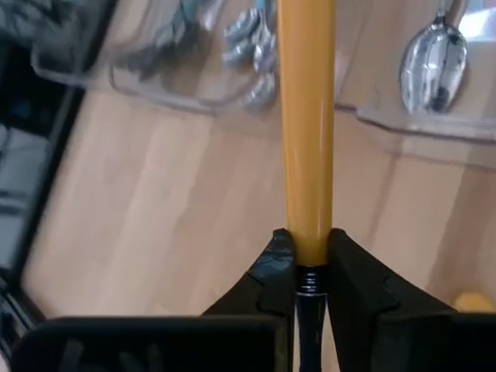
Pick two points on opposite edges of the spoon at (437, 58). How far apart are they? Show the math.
Actual size ≈ 4.4 cm
Edge pixels: (407, 48), (465, 67)
Size in pixels = sqrt((465 - 407)^2 + (67 - 48)^2) = 61 px
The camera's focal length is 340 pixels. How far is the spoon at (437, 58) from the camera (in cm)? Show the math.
Depth = focal length * actual size / size in pixels = 340 * 4.4 / 61 = 24.5 cm
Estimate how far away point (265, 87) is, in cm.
31.5
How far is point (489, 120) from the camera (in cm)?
21.3
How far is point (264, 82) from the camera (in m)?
0.320
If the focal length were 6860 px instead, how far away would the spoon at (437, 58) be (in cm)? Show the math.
Depth = focal length * actual size / size in pixels = 6860 * 4.4 / 61 = 494.8 cm
